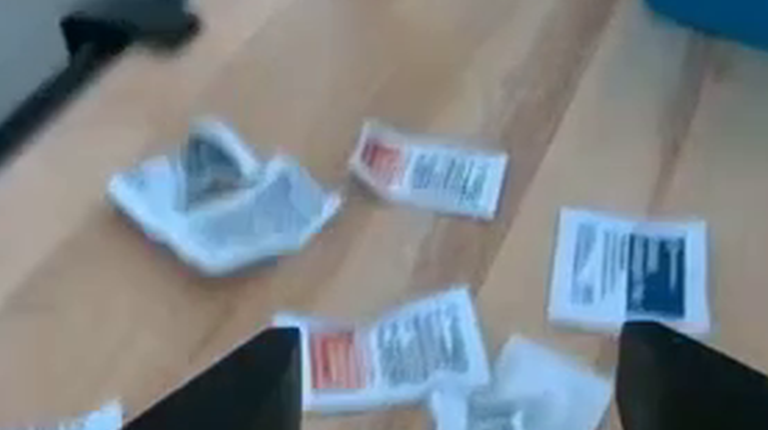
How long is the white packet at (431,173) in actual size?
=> approx. 5.5 cm
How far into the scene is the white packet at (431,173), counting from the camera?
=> approx. 33.2 cm
